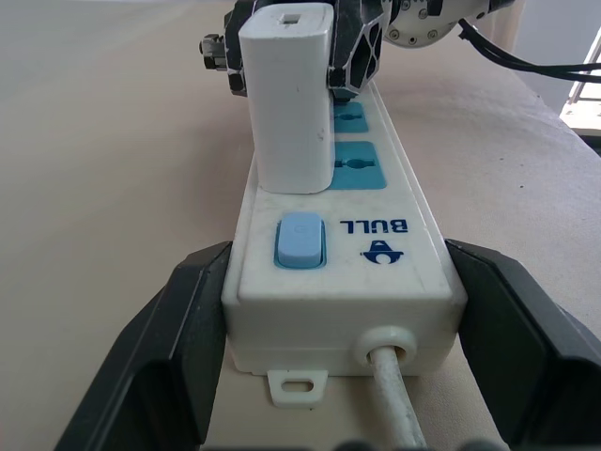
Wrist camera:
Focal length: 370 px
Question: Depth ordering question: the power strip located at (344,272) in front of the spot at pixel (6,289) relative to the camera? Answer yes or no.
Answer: yes

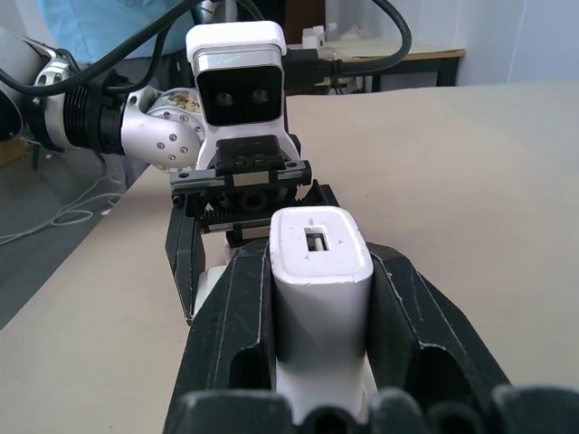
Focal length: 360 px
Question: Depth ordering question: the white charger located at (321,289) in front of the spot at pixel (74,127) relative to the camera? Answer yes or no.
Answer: yes

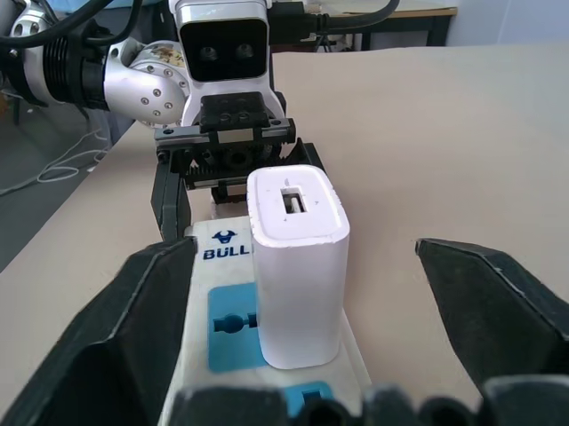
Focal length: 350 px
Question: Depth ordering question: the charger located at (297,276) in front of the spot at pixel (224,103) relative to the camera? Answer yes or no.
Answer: yes

